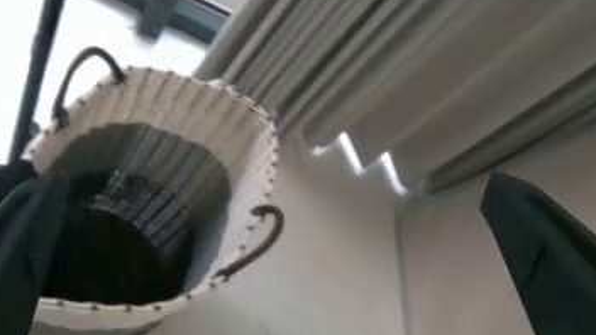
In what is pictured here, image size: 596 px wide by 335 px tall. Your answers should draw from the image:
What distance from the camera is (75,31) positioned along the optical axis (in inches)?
56.07

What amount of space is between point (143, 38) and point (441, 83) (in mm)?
844

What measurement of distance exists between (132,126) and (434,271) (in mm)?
999

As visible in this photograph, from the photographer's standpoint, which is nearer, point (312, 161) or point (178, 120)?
point (178, 120)

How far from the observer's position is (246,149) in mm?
1069

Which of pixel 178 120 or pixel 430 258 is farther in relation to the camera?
pixel 430 258

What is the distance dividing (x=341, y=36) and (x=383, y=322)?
80.0 cm

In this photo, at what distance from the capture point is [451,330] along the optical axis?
1533mm

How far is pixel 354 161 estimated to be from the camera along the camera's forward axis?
1.828 metres

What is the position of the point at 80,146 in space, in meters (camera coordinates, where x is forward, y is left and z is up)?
(0.997, 0.407, 0.041)

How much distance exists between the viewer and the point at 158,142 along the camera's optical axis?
3.762ft

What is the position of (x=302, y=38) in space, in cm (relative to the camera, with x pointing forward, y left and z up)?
(140.9, -0.8, 32.3)

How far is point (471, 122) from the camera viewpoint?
5.399 feet

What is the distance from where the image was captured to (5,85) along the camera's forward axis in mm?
1245

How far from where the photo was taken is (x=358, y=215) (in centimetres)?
173.0

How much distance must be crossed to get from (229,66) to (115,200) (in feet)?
1.666

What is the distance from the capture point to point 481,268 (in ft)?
5.066

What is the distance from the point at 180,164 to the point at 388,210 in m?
0.854

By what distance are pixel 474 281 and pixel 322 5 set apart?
2.741 ft

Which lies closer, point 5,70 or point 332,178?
point 5,70

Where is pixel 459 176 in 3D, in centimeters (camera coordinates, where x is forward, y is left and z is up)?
(172.4, -48.2, -3.1)
